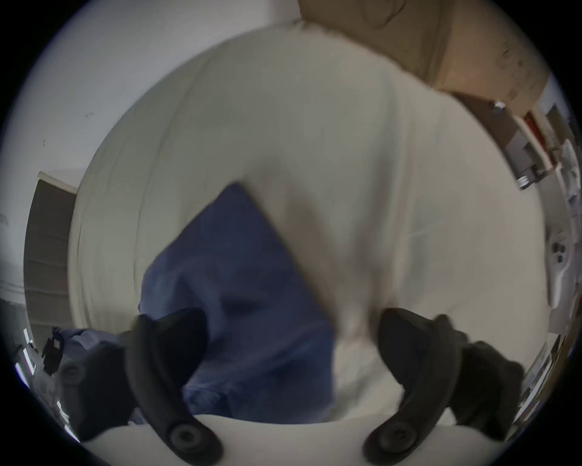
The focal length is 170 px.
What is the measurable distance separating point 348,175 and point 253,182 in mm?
64

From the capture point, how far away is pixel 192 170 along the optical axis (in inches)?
5.11

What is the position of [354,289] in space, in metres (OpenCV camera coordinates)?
(0.035, 0.031, 0.089)

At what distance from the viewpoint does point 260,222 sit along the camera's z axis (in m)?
0.11

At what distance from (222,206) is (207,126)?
0.10m

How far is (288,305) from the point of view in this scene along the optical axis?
0.09 meters

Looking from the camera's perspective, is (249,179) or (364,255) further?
(249,179)

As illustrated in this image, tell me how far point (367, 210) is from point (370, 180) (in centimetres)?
2.1

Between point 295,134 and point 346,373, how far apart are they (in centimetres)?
16.8

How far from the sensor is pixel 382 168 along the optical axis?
0.328 ft

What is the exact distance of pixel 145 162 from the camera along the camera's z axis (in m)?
0.15

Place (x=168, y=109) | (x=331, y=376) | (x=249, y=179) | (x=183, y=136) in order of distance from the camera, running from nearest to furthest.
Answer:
(x=331, y=376), (x=249, y=179), (x=183, y=136), (x=168, y=109)

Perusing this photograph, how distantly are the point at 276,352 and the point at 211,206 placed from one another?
0.345 feet

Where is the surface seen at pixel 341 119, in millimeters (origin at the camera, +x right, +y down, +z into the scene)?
(40, -90, 114)

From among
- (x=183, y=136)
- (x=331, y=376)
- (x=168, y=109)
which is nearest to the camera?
(x=331, y=376)

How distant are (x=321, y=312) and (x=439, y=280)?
79 mm

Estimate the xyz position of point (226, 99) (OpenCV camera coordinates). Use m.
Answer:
(-0.072, -0.149, 0.146)

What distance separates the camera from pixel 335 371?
81 millimetres

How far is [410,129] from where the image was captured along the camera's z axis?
10.2 centimetres

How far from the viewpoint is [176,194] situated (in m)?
0.13

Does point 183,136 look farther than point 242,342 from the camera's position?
Yes

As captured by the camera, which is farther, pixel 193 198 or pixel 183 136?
pixel 183 136

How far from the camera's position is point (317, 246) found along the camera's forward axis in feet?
0.32
